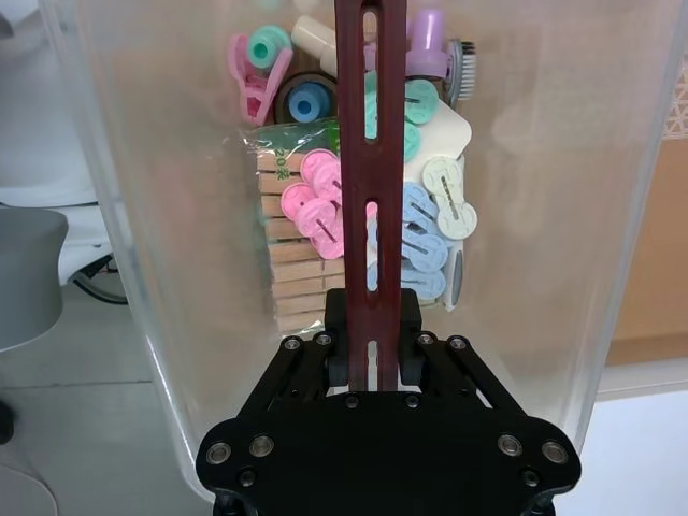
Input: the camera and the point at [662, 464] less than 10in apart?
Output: Nope
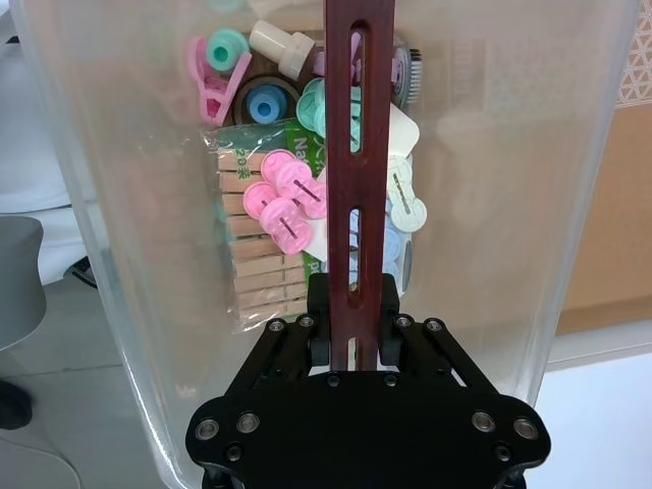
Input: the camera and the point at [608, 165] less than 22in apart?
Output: Yep
